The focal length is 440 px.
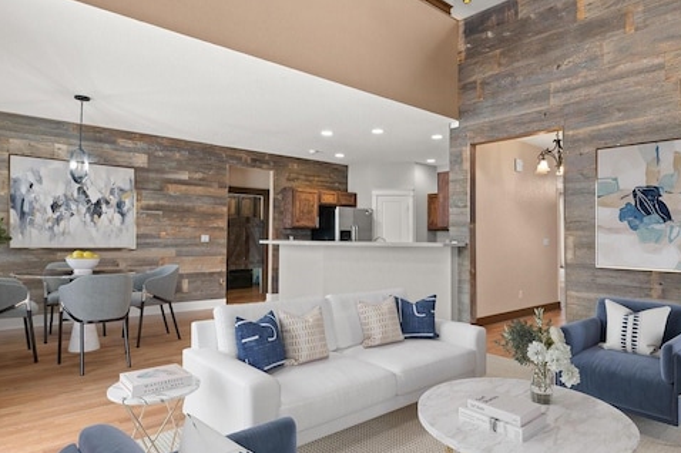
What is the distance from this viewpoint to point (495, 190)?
6297 mm

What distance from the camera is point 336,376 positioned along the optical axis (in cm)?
253

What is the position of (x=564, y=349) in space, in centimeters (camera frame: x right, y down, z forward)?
(104, 57, 196)

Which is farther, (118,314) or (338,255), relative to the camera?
(338,255)

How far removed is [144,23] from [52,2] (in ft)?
1.87

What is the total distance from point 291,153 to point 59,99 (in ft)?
12.5

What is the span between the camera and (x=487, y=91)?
5449mm

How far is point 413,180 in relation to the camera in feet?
28.8

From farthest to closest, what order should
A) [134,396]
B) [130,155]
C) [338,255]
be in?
[130,155]
[338,255]
[134,396]

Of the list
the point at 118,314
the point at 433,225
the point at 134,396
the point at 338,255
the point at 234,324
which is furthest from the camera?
the point at 433,225

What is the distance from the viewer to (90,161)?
6453mm

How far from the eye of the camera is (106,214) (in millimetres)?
6567

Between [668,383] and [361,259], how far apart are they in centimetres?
350

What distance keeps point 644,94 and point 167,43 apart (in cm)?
430

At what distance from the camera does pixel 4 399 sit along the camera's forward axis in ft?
11.1

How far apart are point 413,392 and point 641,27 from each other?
405 centimetres

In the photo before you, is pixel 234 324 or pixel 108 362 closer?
pixel 234 324

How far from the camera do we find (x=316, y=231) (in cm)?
899

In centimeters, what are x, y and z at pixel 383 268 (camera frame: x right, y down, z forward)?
(56, 54, 558)

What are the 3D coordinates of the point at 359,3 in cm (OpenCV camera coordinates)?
(20, -225, 464)

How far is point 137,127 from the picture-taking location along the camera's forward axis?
660 centimetres

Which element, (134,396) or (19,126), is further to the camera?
(19,126)

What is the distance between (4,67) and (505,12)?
5254 mm
